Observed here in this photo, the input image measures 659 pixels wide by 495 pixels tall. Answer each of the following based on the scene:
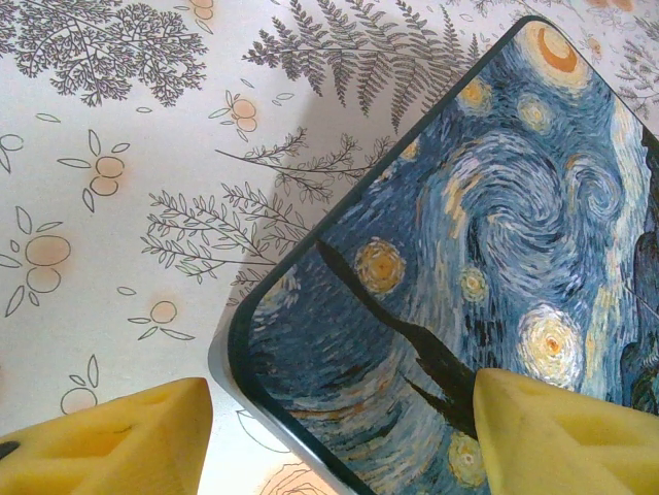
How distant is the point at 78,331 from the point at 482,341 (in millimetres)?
126

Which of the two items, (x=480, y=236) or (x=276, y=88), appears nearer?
(x=480, y=236)

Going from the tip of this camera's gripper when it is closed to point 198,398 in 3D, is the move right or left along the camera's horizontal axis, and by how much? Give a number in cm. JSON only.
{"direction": "left", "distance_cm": 3.1}

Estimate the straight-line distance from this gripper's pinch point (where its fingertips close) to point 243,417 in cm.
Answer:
6.5

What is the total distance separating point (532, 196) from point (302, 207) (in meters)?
0.092

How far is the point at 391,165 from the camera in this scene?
0.351 feet

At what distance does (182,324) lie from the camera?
0.144m

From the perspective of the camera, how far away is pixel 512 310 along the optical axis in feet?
0.363

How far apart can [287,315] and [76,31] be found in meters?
0.157

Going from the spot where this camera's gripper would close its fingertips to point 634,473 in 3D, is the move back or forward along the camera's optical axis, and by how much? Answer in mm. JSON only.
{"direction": "back", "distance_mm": 35}

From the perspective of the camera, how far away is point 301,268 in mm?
92

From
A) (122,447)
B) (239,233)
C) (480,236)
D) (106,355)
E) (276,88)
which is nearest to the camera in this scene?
(122,447)

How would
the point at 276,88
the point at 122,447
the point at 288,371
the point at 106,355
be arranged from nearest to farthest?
the point at 122,447
the point at 288,371
the point at 106,355
the point at 276,88

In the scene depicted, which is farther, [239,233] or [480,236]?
[239,233]

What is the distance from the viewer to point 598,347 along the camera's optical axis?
118 millimetres

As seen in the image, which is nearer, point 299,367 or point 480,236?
point 299,367

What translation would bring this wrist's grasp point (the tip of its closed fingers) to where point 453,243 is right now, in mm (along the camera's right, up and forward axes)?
(31, 35, 15)

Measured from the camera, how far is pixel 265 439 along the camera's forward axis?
5.64 inches

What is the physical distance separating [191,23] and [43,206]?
0.105 meters

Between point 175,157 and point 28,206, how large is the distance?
0.174 feet

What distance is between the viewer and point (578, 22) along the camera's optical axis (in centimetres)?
31.5

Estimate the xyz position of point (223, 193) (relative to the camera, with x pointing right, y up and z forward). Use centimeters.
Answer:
(-4.5, 2.2, 16.4)

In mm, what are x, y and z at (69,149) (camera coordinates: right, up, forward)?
(-98, 37, 147)

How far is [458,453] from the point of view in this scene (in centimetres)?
9.2

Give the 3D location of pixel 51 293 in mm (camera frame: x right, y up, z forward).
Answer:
(-93, -15, 132)

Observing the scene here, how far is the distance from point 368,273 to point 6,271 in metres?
0.119

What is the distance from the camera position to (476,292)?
0.108 m
